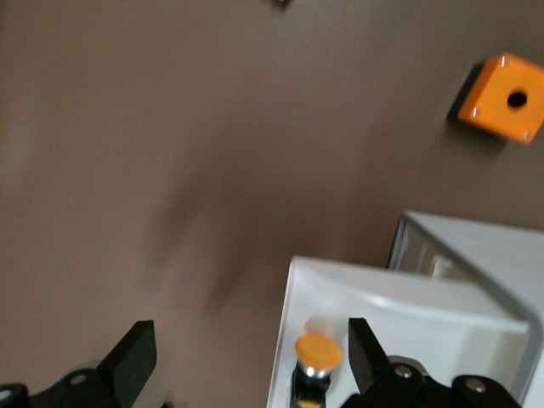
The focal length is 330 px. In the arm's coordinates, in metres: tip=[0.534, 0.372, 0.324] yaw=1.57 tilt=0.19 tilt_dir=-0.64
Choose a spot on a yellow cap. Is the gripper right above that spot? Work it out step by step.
Yellow cap: pixel (320, 353)
Spot straight below the gripper: (289, 187)
Error right in the image ≈ 0.039 m
Error up in the image ≈ -0.081 m
Image right, in the arm's axes = (cos(yaw), sin(yaw)) = (cos(1.57), sin(1.57)) = (0.001, 1.000)
Image up, in the arm's axes = (-sin(yaw), cos(yaw)) = (-1.000, 0.001)
Move = error right × image right + error up × image up = 0.039 × (0.001, 1.000) + (-0.081) × (-1.000, 0.001) = (0.081, 0.039) m
Target = tip + move = (0.534, 0.372) + (0.081, 0.039) = (0.615, 0.411) m
Length of the move = √(0.081² + 0.039²) = 0.090 m
Lined up (within 0.02 m)? 0.090 ≥ 0.02, so no
